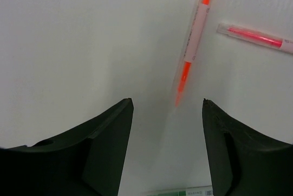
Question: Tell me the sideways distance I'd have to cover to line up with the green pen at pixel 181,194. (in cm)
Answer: Right by 1.4 cm.

